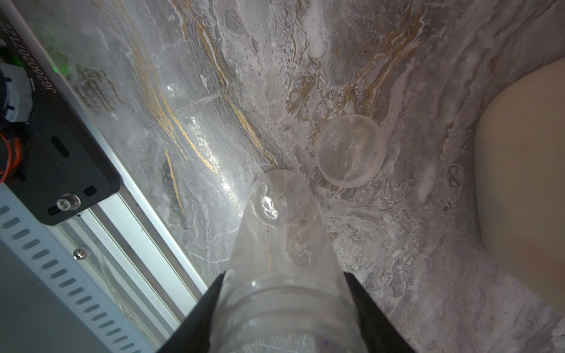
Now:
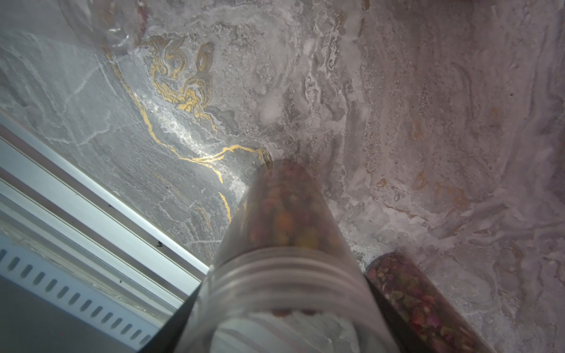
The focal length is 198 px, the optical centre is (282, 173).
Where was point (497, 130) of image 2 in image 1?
[490, 329]
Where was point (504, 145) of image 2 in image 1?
[491, 339]
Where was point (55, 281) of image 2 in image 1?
[132, 344]
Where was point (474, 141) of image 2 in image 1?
[474, 332]
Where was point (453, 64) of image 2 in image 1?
[478, 287]
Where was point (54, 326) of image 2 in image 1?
out of view
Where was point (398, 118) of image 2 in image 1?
[433, 306]
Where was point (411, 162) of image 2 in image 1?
[431, 333]
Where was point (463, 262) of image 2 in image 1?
out of view
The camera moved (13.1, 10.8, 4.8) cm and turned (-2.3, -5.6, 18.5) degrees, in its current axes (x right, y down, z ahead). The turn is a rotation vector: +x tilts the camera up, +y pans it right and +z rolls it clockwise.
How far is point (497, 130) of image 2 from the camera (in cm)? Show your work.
In image 1: (490, 329)
Lens distortion: small, but non-square pixels can throw off triangulation
Depth ~ 16.3 cm
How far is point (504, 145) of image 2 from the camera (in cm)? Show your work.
In image 1: (491, 339)
Lens distortion: small, but non-square pixels can throw off triangulation
Depth ~ 16.8 cm
